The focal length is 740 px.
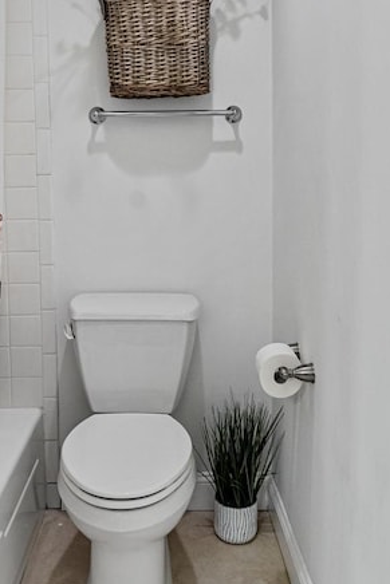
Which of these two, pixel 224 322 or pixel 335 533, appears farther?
pixel 224 322

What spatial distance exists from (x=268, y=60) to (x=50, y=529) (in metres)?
1.69

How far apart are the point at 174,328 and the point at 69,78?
88cm

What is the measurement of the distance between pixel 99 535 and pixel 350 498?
2.09 feet

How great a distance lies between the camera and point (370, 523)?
4.55ft

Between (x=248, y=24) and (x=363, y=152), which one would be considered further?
(x=248, y=24)

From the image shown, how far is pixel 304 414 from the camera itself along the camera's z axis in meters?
2.00

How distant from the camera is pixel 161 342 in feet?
7.63

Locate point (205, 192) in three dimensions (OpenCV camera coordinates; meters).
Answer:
(0.03, -0.33, 2.45)

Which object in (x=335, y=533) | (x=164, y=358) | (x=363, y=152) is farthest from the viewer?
(x=164, y=358)

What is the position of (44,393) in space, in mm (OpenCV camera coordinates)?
(-511, 337, 2562)

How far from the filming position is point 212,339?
254cm

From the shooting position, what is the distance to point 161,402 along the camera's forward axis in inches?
93.4

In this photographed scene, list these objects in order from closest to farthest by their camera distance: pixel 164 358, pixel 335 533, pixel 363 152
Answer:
pixel 363 152 → pixel 335 533 → pixel 164 358

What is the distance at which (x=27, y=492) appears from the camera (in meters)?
2.36

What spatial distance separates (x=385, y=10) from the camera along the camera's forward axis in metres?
1.18

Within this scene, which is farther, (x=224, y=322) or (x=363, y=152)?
(x=224, y=322)

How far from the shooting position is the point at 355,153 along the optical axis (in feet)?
4.55

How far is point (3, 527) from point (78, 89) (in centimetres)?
133

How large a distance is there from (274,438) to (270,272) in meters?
0.54

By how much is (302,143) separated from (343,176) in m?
0.45

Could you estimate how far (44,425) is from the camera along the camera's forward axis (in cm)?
259

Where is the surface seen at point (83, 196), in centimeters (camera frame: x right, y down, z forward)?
(-37, -32, 244)
